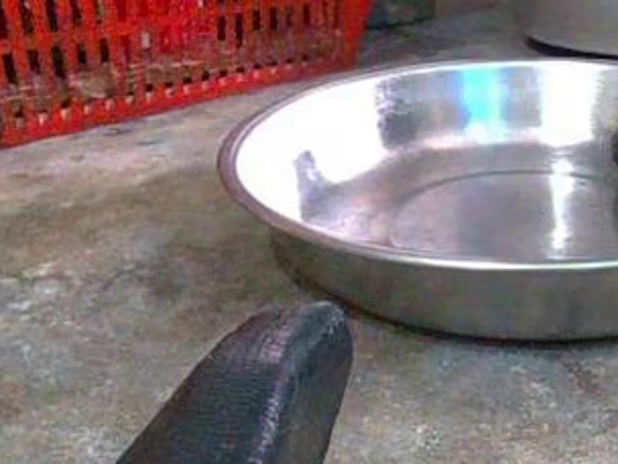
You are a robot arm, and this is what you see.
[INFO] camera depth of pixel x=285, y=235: 7 inches
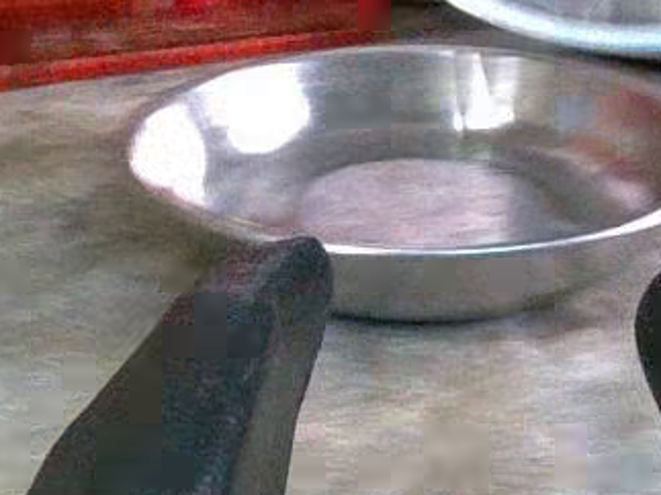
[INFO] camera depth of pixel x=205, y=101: 11 inches
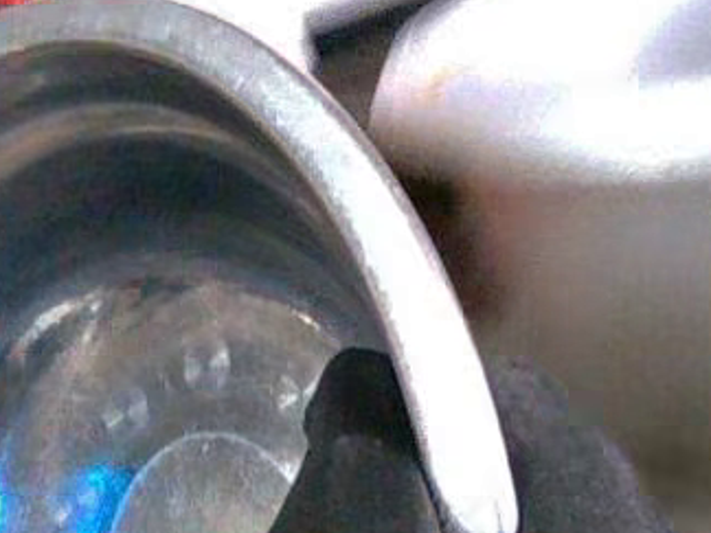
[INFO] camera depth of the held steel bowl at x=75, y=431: 6 inches
